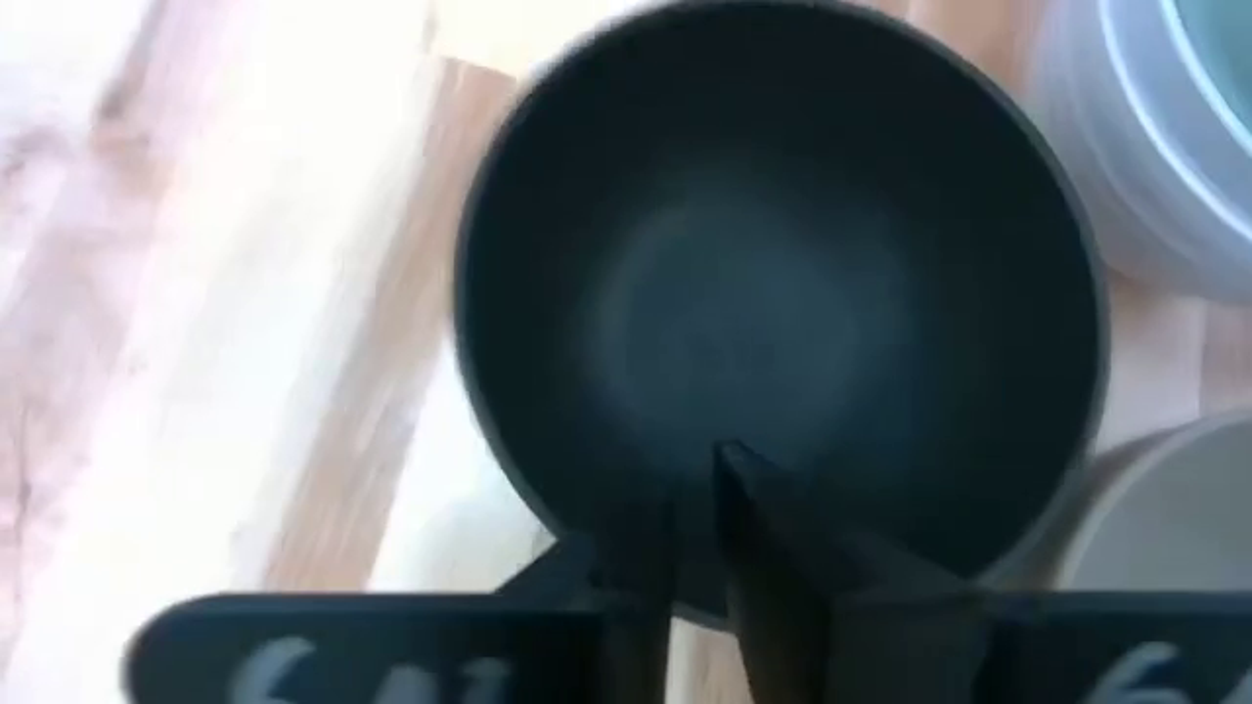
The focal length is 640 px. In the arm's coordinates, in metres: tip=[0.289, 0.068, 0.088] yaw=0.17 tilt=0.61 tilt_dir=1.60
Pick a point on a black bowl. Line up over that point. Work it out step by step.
Black bowl: at (775, 266)
Spot straight below the gripper: (637, 494)
Gap right in the image: about 0.041 m
Gap up in the image: about 0.068 m
Image right, in the arm's axes = (cos(yaw), sin(yaw)) = (cos(0.17), sin(0.17)) = (0.986, 0.169)
Image up, in the arm's axes = (-sin(yaw), cos(yaw)) = (-0.169, 0.986)
Move = gap right * image right + gap up * image up = 0.041 * (0.986, 0.169) + 0.068 * (-0.169, 0.986) = (0.029, 0.074) m
New position = tip + move = (0.289, 0.068) + (0.029, 0.074) = (0.318, 0.142) m
Length of the move = sqrt(0.029^2 + 0.074^2) = 0.079 m
Already lined up (within 0.02 m)? 0.079 >= 0.02, so no
